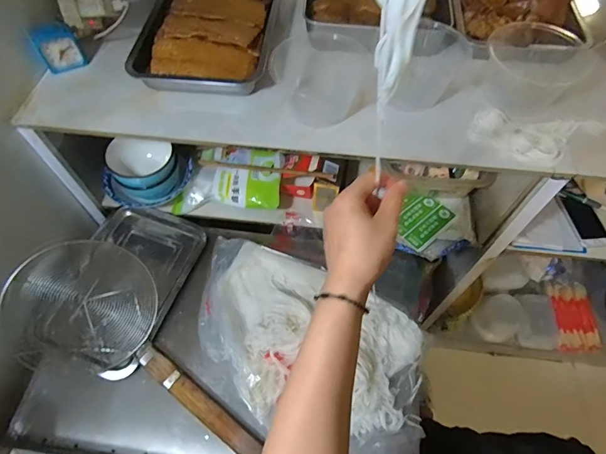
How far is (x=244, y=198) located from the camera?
0.74 m

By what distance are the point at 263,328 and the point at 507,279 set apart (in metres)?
0.95

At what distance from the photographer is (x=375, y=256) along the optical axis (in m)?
0.33

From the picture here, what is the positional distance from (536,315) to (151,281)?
1.07 meters

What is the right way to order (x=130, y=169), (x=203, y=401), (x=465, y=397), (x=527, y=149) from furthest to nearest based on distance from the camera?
(x=465, y=397)
(x=130, y=169)
(x=203, y=401)
(x=527, y=149)

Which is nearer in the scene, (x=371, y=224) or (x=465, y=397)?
(x=371, y=224)

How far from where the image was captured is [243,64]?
0.59 meters

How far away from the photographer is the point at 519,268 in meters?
1.24

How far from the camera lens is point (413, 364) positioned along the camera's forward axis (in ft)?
2.02

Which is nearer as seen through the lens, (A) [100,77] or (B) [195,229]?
(A) [100,77]

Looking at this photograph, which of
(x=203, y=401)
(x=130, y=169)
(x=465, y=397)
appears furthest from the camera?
(x=465, y=397)

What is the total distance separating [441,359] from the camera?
1.29 m

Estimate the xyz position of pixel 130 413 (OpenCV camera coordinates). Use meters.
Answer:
(-0.266, 0.287, 0.596)

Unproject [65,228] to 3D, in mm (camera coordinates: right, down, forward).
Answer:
(-462, 3, 755)

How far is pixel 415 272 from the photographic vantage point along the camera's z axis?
0.72 meters

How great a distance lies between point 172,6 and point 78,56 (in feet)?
0.57

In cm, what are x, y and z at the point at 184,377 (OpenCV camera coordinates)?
(-18.7, 23.7, 60.9)

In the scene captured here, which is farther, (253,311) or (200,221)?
(200,221)

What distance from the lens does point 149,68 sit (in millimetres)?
584

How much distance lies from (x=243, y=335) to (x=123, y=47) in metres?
0.53

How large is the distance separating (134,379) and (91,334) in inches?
4.34

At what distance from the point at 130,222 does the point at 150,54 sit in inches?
14.30

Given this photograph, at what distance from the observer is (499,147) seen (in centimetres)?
54.8
